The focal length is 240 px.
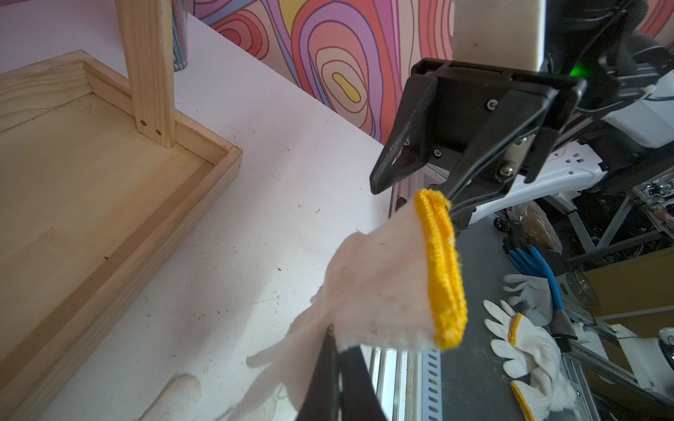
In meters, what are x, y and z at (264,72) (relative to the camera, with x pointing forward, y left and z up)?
(0.558, 0.177, 0.299)

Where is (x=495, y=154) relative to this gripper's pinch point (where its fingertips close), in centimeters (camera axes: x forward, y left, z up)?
(3.7, -8.8, 7.8)

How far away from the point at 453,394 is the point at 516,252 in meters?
0.421

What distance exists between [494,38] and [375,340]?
0.574 feet

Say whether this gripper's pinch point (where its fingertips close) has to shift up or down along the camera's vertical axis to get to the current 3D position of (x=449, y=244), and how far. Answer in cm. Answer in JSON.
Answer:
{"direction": "up", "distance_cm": 3.8}

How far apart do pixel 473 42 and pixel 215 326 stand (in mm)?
347

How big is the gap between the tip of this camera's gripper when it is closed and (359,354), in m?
0.020

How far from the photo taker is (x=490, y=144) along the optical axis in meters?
0.129

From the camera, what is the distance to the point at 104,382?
0.215 metres

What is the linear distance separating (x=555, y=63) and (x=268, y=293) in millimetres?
372

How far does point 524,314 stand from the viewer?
52.5 cm

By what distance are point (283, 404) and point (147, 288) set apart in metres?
0.196

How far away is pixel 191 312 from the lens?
0.270 metres

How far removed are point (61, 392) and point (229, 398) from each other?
0.137 metres

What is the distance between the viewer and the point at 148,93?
28.9 centimetres

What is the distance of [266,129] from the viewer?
18.43 inches

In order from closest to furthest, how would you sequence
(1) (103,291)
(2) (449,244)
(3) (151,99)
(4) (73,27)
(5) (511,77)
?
(2) (449,244)
(5) (511,77)
(1) (103,291)
(3) (151,99)
(4) (73,27)

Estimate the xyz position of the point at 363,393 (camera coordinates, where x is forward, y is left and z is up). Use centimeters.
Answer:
(6.2, -0.6, -4.7)

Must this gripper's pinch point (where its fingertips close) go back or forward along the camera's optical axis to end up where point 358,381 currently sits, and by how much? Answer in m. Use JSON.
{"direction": "back", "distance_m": 0.029}

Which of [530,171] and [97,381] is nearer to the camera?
[530,171]

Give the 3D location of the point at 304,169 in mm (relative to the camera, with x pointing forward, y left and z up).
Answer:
(463, 68, 69)

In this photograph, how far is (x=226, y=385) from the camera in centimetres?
25.2

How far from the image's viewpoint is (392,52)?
1.778 ft

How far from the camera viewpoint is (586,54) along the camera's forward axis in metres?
0.190

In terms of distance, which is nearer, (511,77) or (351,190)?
(511,77)

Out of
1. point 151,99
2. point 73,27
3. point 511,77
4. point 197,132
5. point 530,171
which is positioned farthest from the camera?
point 73,27
